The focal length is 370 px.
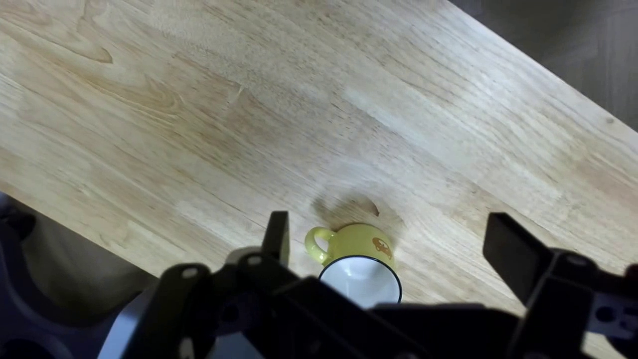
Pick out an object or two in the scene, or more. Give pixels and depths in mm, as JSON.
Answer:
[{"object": "mug", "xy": [359, 241], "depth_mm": 422}]

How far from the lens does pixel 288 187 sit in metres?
0.466

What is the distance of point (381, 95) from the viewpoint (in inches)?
16.12

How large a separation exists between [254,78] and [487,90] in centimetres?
25.7

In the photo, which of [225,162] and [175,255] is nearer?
[225,162]

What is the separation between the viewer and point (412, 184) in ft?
1.454

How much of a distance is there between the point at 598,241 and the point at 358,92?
1.115 ft

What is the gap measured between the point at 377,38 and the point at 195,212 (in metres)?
0.321

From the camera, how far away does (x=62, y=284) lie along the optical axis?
64.42 inches

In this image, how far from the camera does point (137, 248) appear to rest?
53.6cm

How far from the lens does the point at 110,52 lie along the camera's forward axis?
16.96 inches

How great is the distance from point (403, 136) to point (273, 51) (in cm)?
17.6

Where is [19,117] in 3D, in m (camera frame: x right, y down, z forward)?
(-0.395, -0.084, 0.481)

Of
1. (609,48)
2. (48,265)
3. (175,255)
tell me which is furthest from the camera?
(48,265)

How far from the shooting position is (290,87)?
0.419 meters

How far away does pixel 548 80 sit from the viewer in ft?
1.253

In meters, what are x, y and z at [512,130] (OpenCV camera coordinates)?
(0.212, -0.056, 0.405)

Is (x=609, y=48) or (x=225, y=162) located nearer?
(x=225, y=162)
